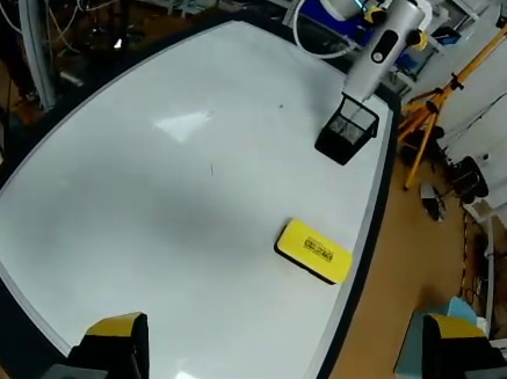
Along whichever side is longest, how long is the yellow eraser? [cm]
Answer:
10.8 centimetres
please estimate depth for the yellow eraser
[cm]
Answer:
32.8 centimetres
